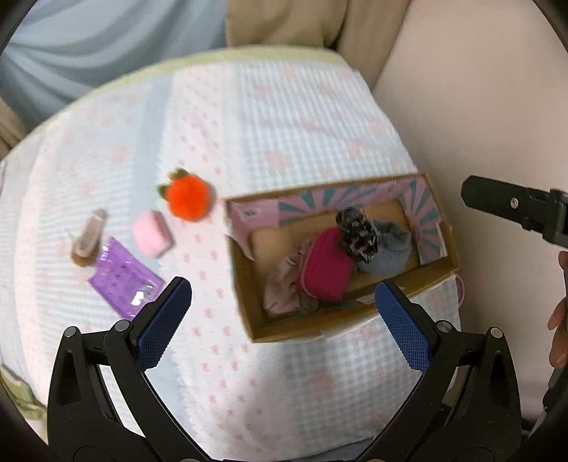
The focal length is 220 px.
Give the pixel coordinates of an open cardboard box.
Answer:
[248,284]

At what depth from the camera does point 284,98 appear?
0.473m

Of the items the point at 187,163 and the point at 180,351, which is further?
the point at 187,163

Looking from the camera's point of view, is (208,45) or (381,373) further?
(208,45)

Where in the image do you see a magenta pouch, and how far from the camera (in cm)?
[327, 269], 27.1 cm

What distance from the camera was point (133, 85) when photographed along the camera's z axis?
1.513 feet

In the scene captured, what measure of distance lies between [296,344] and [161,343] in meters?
0.266

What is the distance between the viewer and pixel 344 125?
46.1cm

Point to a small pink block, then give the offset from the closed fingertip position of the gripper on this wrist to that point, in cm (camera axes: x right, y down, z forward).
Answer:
(151, 233), offset (-21.7, -1.7, 18.6)

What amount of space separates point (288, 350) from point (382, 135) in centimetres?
50.5

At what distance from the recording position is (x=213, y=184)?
37.1 centimetres

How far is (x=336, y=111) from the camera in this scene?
1.564 feet

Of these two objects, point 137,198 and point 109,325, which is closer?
point 109,325

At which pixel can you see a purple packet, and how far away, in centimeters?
(124, 277), 29.3 centimeters

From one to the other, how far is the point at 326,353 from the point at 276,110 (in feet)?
1.622

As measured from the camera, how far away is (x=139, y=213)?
1.096 feet

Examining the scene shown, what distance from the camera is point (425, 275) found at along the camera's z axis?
0.921 ft

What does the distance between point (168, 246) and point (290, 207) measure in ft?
0.680

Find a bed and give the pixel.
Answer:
(248, 124)

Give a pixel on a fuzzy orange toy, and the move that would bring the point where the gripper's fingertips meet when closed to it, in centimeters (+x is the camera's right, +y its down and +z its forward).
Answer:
(186, 197), offset (-14.9, -7.4, 18.8)

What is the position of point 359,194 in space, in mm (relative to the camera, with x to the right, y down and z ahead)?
(123, -44, 325)

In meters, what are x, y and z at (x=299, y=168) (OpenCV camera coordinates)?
(0.034, -0.101, 0.400)

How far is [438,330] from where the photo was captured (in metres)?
0.060
